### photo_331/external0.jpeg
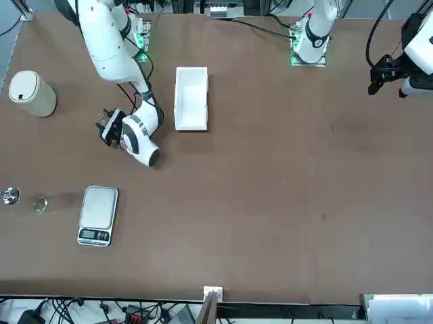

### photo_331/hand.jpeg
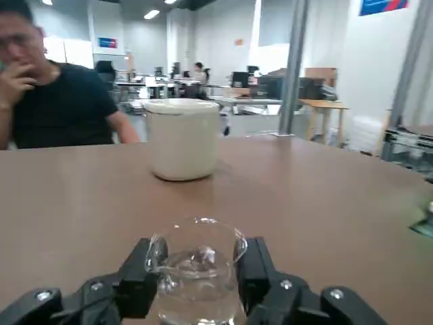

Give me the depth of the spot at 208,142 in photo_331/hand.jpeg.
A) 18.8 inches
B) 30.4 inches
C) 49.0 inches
A) 18.8 inches
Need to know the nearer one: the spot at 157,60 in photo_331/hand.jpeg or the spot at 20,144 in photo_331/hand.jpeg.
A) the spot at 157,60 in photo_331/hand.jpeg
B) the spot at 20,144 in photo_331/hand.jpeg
B) the spot at 20,144 in photo_331/hand.jpeg
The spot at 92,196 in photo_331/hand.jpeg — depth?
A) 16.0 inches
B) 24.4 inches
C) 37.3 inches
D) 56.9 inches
A) 16.0 inches
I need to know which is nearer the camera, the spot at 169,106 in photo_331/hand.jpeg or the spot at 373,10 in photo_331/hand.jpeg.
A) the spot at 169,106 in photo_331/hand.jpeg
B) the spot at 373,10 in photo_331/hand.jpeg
A) the spot at 169,106 in photo_331/hand.jpeg
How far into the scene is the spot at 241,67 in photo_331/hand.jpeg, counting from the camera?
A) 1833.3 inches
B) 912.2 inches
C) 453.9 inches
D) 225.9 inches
D) 225.9 inches
